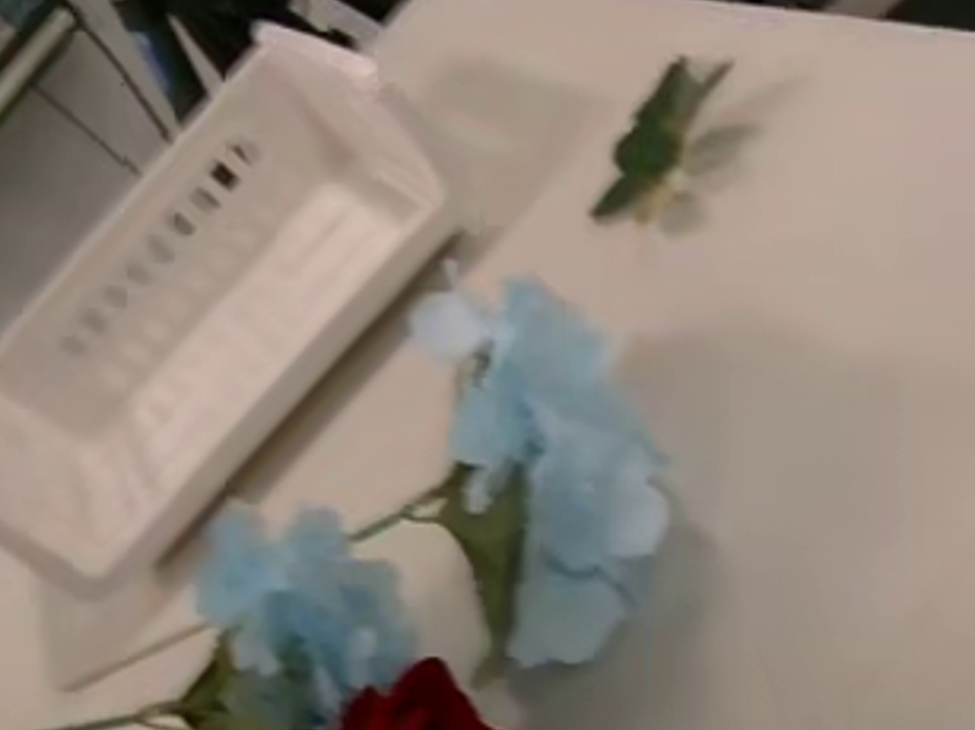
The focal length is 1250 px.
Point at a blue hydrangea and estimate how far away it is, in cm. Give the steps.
Pixel: (306, 604)
Endpoints: (238, 663), (353, 554)
Size in the image = √((353 − 238)² + (663 − 554)²) = 158 px
Actual size ≈ 6.4 cm
Depth = focal length × actual size ÷ size in the image = 1250 × 6.4 ÷ 158 = 50.6 cm
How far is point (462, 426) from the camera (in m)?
0.466
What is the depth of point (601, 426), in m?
0.459
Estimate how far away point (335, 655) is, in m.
0.492
